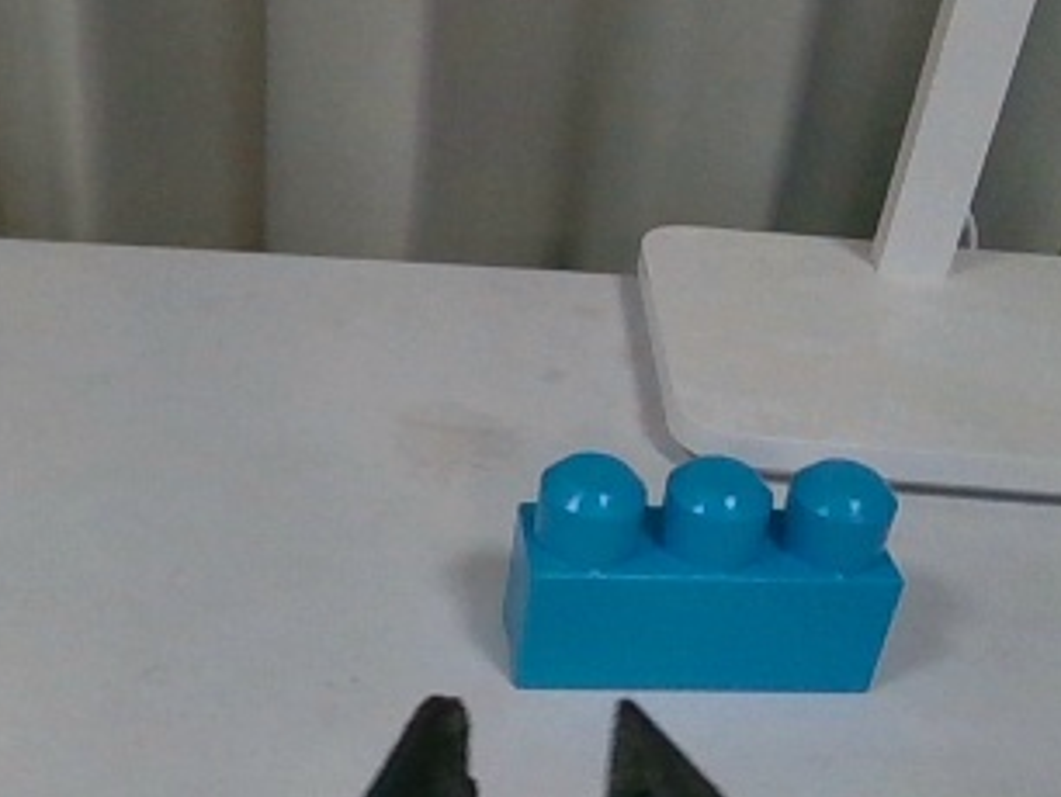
Does the blue brick @ (709, 576) have a width above 11 centimetres?
[1] No
[2] Yes

[1] No

To place the blue brick @ (709, 576) at the horizontal centre of the image, should we move it left or right?
[1] left
[2] right

[1] left

